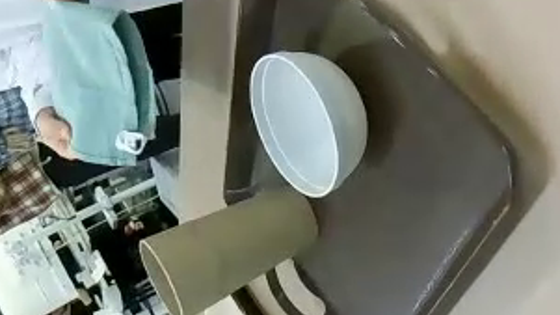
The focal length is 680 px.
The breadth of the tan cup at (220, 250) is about 70 millimetres.
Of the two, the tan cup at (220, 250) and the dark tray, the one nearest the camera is the dark tray.
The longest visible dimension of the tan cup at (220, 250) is 171 millimetres.
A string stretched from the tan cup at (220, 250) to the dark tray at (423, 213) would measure 191 millimetres.
